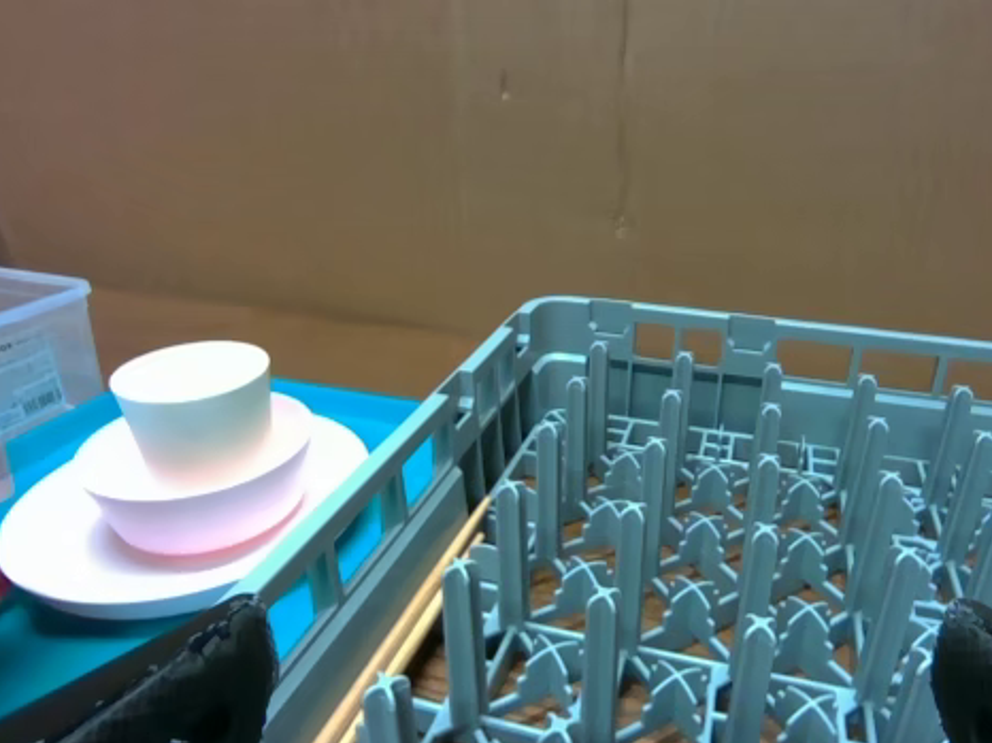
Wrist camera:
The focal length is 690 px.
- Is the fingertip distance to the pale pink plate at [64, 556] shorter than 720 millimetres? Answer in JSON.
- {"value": true}
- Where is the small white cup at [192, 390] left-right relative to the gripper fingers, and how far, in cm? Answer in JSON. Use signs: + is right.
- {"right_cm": -20.9}
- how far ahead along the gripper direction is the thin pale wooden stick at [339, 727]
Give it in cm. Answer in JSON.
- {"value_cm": 10.4}
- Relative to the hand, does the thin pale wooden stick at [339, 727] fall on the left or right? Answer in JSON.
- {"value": "left"}
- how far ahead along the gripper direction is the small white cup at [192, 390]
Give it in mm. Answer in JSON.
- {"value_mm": 242}
